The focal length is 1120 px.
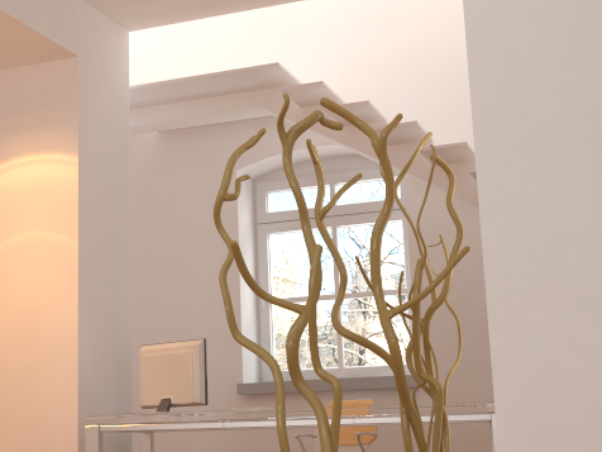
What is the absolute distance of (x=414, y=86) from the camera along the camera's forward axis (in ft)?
27.1

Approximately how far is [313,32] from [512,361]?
7395 mm

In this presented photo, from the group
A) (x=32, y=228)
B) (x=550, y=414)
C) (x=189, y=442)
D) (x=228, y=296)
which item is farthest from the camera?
(x=189, y=442)

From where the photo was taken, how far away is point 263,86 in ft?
25.8

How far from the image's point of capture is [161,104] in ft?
26.8

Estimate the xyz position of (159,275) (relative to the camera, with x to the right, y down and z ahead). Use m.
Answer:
(-1.10, 0.38, 8.69)

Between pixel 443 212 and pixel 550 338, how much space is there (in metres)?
6.70

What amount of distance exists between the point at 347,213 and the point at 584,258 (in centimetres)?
723

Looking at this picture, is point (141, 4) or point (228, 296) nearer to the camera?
point (228, 296)

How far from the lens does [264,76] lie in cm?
764

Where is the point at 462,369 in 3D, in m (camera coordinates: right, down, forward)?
(1.10, 0.98, 7.83)

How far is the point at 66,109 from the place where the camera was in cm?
695

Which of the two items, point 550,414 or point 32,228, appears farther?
point 32,228

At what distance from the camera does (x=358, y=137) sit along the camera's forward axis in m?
7.63

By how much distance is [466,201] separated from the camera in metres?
7.53

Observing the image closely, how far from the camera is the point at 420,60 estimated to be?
27.2ft

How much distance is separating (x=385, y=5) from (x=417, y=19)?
0.93ft

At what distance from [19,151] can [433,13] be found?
10.6 ft

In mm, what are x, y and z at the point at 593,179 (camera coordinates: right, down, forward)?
(358, -58, 1405)

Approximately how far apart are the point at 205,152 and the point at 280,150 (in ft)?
2.04

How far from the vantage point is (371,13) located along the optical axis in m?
8.47

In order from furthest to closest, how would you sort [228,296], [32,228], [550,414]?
[32,228] > [228,296] > [550,414]

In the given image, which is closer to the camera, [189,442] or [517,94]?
[517,94]
